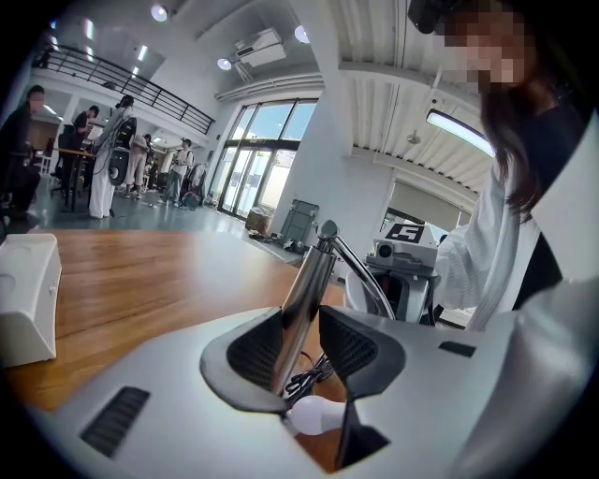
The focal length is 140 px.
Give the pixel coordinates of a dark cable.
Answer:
[306,380]

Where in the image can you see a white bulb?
(316, 413)

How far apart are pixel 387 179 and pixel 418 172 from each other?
0.692 meters

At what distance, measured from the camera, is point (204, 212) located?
353.9cm

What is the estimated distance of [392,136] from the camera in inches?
72.35

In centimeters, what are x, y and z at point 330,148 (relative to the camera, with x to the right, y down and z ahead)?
(72.9, -210.3, 293.9)

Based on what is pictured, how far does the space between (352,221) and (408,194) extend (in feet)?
4.724

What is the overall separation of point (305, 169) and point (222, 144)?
3854mm

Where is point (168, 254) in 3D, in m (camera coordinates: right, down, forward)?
(-0.463, 0.056, 0.390)

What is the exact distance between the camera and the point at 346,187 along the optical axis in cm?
286.6

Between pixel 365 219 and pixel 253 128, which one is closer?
pixel 365 219

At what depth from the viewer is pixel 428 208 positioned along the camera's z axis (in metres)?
2.432

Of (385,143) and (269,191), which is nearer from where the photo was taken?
(385,143)

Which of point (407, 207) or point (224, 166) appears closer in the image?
point (407, 207)

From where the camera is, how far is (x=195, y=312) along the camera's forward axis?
0.835ft

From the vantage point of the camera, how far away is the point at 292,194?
3.291m

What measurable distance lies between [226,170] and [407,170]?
213.78 inches

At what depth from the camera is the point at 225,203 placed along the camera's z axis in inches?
181.59

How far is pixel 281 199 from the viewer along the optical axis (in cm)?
339.1
